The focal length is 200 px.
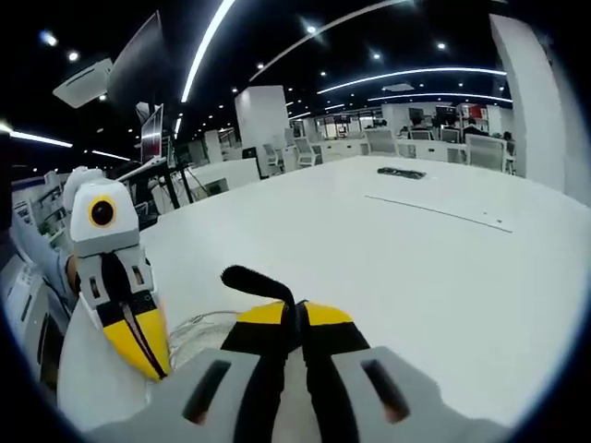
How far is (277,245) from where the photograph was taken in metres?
0.248

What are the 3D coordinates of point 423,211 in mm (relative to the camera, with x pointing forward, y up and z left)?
(264, 12, -206)

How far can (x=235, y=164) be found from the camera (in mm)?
1991

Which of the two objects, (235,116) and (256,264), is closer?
(256,264)

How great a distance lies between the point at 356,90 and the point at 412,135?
288.9 cm

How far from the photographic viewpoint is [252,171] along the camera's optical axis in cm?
209.4

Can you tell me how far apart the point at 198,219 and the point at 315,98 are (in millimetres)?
5782

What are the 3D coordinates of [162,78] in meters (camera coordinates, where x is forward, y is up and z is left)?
(2.309, 2.661, 2.488)

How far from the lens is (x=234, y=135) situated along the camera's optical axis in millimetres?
4853

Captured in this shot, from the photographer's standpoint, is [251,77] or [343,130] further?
[343,130]

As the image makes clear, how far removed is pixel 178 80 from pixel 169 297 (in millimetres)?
4354

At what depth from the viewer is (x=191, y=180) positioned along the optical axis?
1845 mm

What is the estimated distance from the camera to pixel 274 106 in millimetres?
4272

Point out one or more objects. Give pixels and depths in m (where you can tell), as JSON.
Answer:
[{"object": "thin strip", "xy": [438, 211], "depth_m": 0.256}, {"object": "strap", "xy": [253, 280]}, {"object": "wire", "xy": [189, 325]}]

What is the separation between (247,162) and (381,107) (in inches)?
201.49

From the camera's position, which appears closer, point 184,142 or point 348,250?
point 348,250

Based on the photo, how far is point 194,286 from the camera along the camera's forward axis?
18.8cm

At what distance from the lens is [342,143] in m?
2.638
